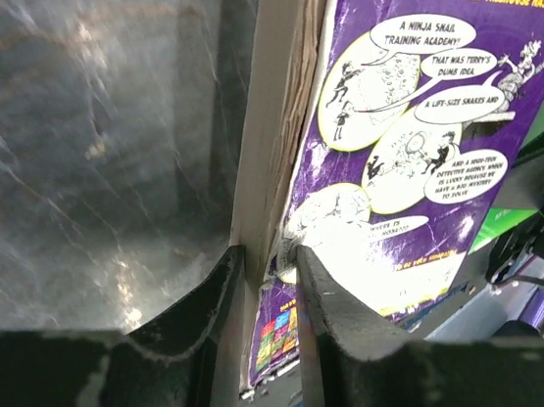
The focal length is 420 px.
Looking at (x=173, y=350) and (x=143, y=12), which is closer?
(x=173, y=350)

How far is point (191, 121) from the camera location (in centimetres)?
11.9

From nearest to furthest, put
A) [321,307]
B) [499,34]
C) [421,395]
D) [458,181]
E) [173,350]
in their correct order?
[421,395] → [173,350] → [321,307] → [499,34] → [458,181]

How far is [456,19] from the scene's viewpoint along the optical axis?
0.401 feet

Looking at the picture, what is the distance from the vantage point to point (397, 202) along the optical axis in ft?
0.522

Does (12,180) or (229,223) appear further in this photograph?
(229,223)

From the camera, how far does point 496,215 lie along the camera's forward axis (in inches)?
11.26

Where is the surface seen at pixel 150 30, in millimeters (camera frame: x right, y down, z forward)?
(-28, -40, 98)

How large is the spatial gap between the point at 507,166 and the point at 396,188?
6.8 cm

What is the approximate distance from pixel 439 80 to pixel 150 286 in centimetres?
11.6

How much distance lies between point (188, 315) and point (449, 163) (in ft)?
0.395

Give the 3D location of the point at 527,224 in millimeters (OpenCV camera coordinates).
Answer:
(258, 21, 422)

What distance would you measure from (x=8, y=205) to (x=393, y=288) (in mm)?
157

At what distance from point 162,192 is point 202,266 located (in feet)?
0.129

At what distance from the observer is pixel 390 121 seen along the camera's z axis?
13.3cm

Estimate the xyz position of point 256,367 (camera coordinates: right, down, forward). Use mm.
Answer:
(-6, 65, 168)

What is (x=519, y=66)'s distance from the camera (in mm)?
150

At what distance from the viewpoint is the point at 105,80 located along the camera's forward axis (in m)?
0.098

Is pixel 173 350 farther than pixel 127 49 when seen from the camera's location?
No

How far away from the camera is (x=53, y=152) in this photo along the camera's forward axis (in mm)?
99

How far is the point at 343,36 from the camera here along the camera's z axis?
10.5 cm

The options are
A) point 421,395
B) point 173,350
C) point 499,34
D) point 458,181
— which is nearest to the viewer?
point 421,395

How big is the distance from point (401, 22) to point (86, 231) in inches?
4.02
